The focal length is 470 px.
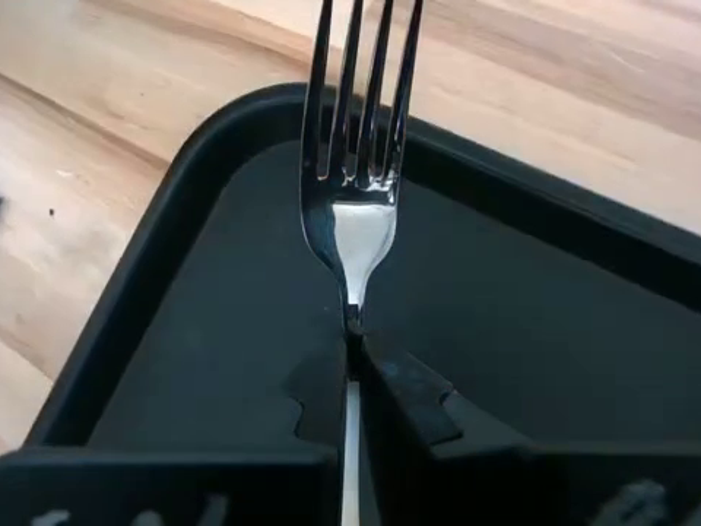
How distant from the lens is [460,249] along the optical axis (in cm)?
21.8

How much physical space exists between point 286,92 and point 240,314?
0.11 m

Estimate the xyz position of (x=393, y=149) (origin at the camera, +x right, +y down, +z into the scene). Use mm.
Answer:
(10, -27, 114)

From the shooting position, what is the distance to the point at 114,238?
0.829 ft

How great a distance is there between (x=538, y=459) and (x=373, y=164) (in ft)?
0.28

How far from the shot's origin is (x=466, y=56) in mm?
231

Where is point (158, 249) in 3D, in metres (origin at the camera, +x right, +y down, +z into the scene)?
(-0.096, -0.007, 0.229)

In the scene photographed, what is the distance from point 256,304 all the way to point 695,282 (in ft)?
0.60

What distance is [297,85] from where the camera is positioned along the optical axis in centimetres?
22.1

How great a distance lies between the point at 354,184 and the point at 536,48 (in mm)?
163

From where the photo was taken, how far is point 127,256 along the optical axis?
0.23 metres

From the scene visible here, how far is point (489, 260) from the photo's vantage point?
0.22 m

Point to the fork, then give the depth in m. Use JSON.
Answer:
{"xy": [355, 183], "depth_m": 0.113}

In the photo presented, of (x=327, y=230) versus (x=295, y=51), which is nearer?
(x=327, y=230)

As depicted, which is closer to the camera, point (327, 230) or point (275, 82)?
point (327, 230)

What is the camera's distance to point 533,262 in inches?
8.36

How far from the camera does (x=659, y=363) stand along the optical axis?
20.0cm

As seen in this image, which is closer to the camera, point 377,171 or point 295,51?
point 377,171
